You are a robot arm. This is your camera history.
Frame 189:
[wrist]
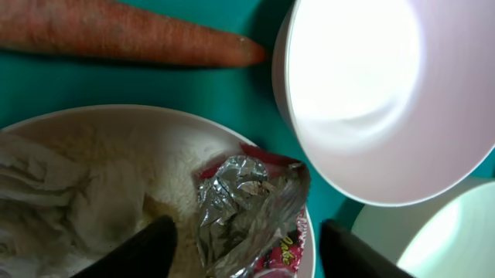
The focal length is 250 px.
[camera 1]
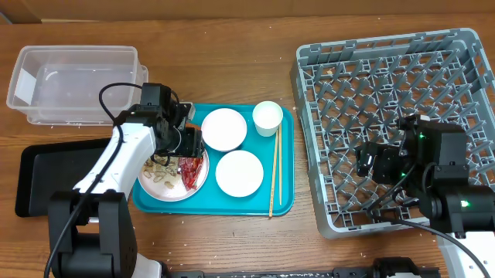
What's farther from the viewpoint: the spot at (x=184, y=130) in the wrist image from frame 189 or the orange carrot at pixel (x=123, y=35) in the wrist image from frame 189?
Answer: spot at (x=184, y=130) in the wrist image from frame 189
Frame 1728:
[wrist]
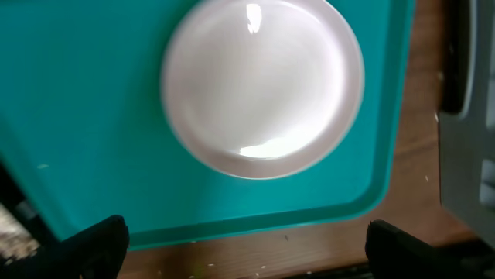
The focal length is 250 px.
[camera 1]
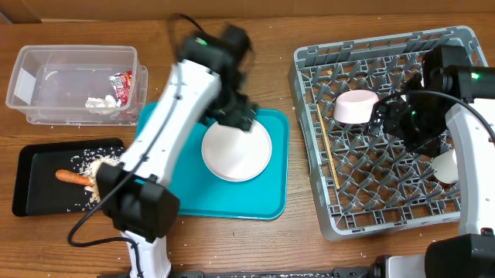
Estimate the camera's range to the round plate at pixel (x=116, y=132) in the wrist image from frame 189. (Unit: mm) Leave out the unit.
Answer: 107
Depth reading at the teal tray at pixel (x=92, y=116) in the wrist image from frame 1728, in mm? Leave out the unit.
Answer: 250
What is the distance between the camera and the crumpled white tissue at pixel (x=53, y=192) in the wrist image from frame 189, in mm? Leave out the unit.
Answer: 87
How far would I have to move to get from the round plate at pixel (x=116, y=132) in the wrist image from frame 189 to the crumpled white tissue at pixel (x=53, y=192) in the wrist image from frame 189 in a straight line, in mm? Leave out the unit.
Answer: 32
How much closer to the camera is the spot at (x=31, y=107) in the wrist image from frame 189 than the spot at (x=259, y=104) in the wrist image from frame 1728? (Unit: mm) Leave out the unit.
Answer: 145
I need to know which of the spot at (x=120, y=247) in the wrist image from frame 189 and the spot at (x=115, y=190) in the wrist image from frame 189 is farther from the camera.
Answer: spot at (x=115, y=190) in the wrist image from frame 189
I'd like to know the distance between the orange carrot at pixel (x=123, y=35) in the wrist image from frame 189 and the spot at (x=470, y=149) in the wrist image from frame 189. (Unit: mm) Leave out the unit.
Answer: 164
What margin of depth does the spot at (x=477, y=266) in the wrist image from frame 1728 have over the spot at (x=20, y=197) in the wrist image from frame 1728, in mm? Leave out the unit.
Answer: 100
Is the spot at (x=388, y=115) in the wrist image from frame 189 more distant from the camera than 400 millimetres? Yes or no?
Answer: No.
